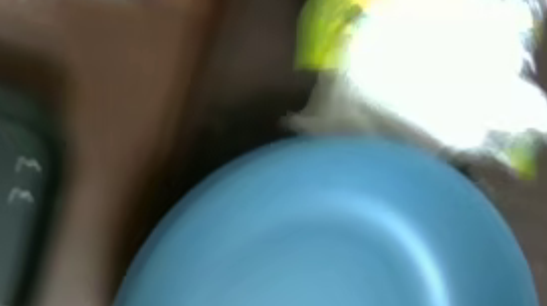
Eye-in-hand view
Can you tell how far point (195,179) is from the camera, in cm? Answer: The camera is 30.6 cm from point (195,179).
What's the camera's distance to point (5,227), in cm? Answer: I'd say 27.9 cm.
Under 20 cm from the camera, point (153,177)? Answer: no
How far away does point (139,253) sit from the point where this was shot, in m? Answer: I'd say 0.297 m.
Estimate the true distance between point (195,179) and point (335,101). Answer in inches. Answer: ~3.0 in
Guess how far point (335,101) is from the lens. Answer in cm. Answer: Close to 30.9 cm.
